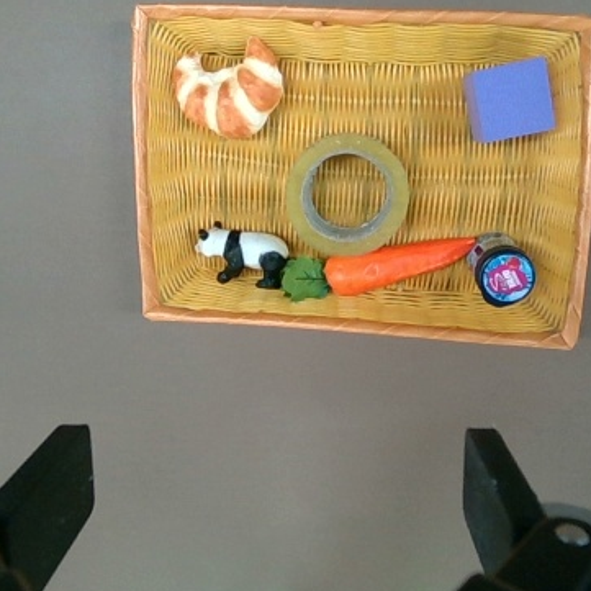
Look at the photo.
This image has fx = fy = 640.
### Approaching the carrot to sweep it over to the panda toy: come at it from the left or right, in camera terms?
right

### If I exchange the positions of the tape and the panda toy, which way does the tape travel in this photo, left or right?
left

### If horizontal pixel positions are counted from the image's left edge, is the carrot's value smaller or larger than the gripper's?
larger

